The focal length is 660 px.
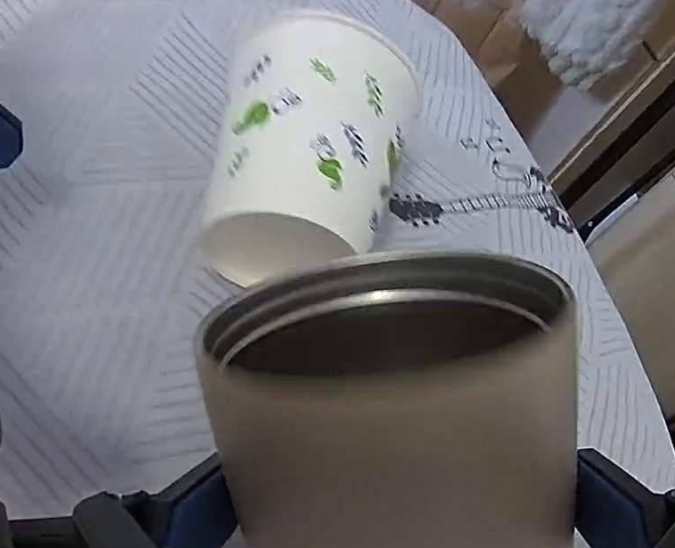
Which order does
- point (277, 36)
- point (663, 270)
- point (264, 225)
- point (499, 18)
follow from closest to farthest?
point (264, 225)
point (277, 36)
point (663, 270)
point (499, 18)

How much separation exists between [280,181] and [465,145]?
147mm

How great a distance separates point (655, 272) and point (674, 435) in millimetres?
273

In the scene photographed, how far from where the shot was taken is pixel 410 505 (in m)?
0.09

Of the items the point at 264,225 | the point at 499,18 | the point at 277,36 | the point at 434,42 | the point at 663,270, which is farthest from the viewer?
the point at 499,18

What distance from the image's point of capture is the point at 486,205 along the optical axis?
0.962 feet

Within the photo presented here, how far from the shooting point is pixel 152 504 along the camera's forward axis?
105mm

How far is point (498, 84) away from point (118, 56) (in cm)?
81.2

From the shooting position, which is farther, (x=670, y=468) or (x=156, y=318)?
(x=670, y=468)

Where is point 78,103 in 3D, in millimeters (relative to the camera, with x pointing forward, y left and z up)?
(243, 103, 68)

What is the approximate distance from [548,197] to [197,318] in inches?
7.26

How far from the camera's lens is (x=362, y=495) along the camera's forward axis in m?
0.09

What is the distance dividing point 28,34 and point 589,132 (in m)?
0.94

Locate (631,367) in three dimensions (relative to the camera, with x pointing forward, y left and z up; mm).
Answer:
(279, -134, -42)

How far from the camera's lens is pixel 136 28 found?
0.896 feet

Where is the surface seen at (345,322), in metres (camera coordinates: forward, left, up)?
(0.145, -0.002, -0.011)

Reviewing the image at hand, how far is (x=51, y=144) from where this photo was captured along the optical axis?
229 millimetres

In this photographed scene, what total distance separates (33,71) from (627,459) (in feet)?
0.97

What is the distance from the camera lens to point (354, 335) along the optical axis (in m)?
0.15

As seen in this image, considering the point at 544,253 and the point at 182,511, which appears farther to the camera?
the point at 544,253

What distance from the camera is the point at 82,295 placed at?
8.04 inches

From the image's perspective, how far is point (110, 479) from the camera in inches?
7.02

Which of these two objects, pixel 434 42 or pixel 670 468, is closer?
pixel 670 468
